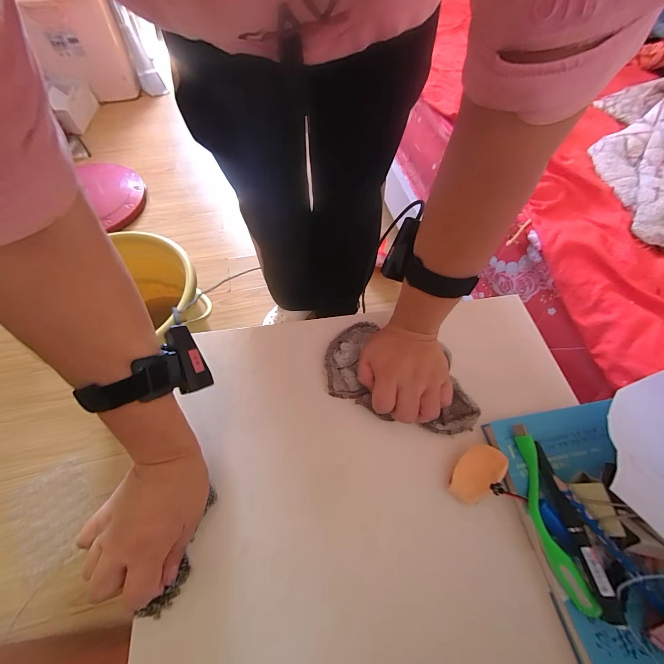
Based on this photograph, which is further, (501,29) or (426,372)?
(426,372)

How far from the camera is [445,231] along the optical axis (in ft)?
0.795

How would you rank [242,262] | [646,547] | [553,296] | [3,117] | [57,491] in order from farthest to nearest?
[242,262] → [57,491] → [553,296] → [646,547] → [3,117]

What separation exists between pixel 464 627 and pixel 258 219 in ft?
2.446

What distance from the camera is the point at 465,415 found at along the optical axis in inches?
12.76

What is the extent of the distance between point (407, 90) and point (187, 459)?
57.4cm

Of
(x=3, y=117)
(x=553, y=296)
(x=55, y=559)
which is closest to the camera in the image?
(x=3, y=117)

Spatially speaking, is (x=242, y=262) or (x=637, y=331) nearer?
(x=637, y=331)

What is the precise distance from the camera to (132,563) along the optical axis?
226mm

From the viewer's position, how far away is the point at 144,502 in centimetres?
24.6

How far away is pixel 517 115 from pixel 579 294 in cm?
38.7

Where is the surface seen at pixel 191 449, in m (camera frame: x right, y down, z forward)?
(-0.133, 0.111, 0.275)

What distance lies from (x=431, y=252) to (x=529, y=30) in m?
0.140

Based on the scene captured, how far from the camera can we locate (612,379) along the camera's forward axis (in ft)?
1.298

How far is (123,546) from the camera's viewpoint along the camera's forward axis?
0.232 m

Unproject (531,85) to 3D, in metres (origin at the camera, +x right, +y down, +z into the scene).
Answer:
(0.109, -0.134, 0.158)

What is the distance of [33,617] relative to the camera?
1.936 ft

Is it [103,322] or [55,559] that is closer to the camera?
[103,322]

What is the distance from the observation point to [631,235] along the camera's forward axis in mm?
487

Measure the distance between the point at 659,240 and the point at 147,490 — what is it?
2.564 ft

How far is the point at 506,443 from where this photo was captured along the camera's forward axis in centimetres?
30.7

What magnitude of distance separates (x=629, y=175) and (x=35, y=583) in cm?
143.7

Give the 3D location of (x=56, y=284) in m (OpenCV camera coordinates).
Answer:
(-0.184, -0.032, 0.193)
